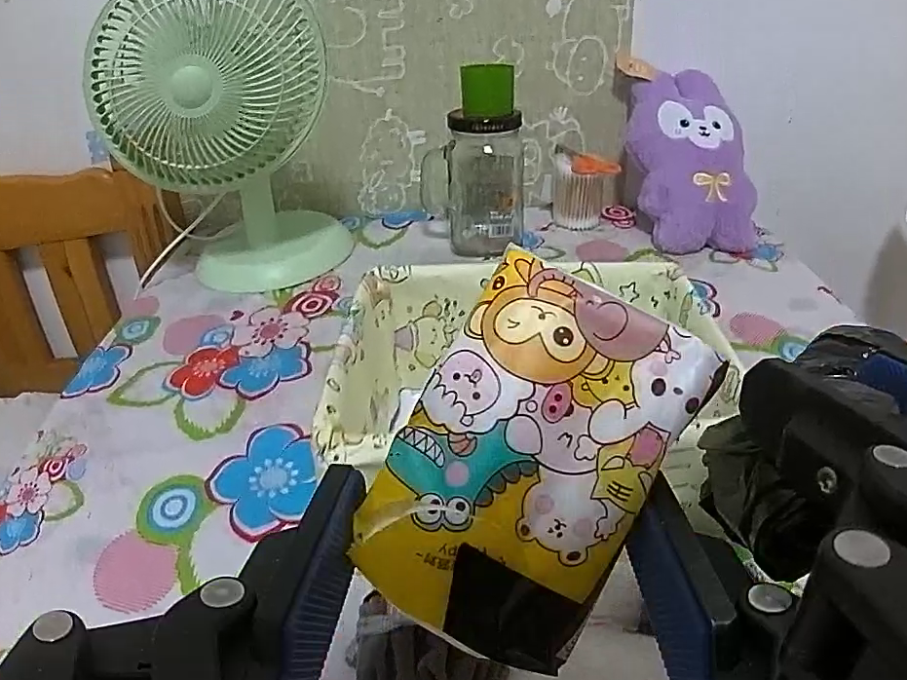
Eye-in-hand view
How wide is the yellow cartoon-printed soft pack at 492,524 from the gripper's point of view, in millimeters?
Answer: 46 mm
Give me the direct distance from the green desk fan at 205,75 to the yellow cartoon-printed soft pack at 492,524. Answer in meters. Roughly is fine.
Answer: 0.43 m
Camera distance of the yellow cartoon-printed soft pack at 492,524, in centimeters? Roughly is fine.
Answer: 10 cm
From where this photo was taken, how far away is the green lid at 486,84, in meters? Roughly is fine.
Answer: 0.52 m
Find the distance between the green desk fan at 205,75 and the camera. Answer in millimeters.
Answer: 398 mm
